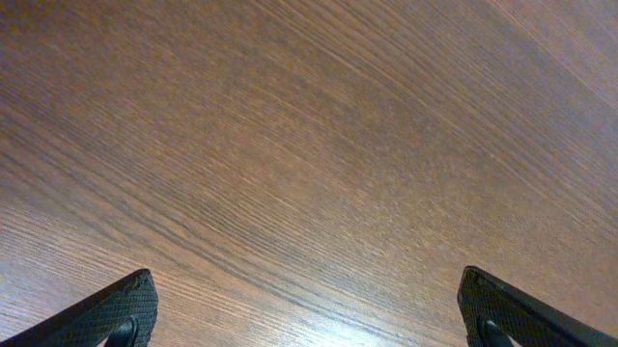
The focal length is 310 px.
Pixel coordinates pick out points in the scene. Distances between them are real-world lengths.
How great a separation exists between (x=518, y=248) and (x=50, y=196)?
342 mm

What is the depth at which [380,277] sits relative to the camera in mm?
234

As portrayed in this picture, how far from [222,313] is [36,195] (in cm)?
13.0

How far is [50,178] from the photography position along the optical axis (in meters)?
0.176

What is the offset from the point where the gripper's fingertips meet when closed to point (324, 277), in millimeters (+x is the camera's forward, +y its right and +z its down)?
(127, 12, 40)

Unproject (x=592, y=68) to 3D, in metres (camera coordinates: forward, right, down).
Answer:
(0.274, 0.249, -0.093)

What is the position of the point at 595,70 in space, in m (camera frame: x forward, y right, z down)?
(0.274, 0.253, -0.091)

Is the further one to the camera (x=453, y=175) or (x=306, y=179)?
(x=453, y=175)

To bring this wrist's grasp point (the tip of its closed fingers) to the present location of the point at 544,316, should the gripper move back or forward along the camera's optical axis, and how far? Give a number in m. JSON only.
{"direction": "back", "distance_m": 0.032}

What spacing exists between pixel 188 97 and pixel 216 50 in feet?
0.112

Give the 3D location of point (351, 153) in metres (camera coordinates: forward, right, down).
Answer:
(0.221, 0.030, -0.014)

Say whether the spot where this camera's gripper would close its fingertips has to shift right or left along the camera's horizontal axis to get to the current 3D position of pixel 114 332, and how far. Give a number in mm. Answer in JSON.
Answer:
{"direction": "left", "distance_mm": 47}

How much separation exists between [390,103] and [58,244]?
0.228 metres

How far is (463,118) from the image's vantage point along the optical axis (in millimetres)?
243

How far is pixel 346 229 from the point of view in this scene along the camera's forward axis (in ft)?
0.735

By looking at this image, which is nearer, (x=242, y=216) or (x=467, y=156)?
(x=242, y=216)

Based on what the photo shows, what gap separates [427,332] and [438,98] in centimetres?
18.4

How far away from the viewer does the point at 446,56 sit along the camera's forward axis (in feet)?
0.774

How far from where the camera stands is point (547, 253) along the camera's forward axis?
10.84 inches

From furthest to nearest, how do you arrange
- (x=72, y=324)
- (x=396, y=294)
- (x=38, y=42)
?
(x=396, y=294) > (x=38, y=42) > (x=72, y=324)

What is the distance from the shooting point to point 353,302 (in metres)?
0.230

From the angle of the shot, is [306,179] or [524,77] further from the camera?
[524,77]

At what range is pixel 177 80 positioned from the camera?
0.621ft

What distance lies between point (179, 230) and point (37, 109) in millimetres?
103

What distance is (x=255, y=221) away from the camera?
207 mm

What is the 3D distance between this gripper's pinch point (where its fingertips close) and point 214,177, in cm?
12.3

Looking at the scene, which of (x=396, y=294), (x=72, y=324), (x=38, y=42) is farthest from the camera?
(x=396, y=294)
